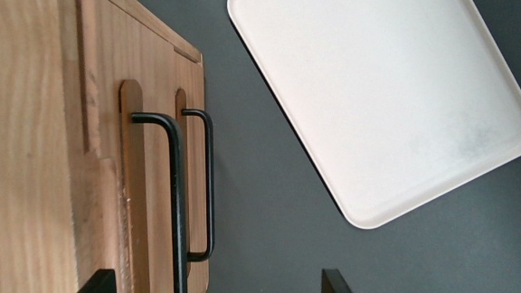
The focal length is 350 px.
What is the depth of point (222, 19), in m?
0.476
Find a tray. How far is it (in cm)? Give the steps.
Pixel: (365, 35)
Endpoints: (287, 115), (476, 12)
Size in pixels = sqrt((476 - 287)^2 + (115 - 12)^2) = 215 px
Physical size: about 26.9 cm
Depth = focal length * physical size / size in pixels = 350 * 26.9 / 215 = 43.8 cm
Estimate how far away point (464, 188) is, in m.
0.465
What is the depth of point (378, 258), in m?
0.492
